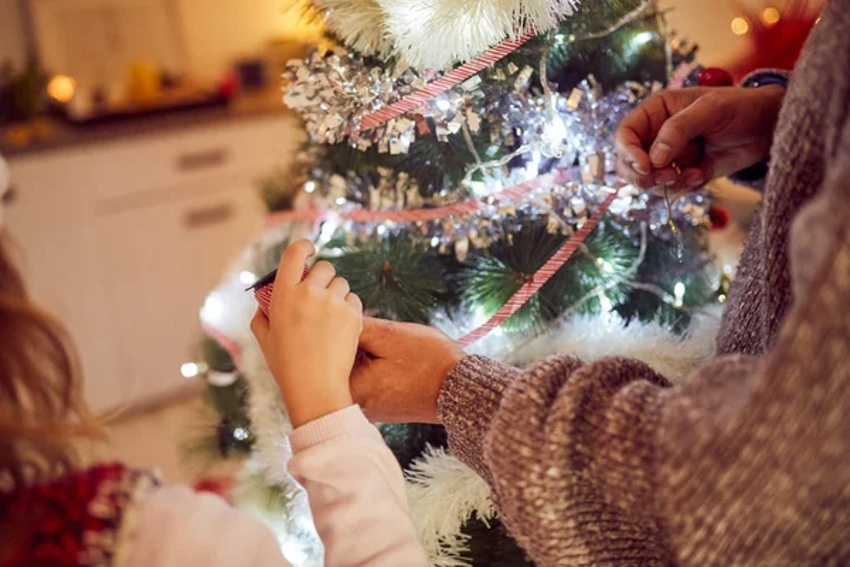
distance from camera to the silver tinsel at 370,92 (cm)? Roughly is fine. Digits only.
100

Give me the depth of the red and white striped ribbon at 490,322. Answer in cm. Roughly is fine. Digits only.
103

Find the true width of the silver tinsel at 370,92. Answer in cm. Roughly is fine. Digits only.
7

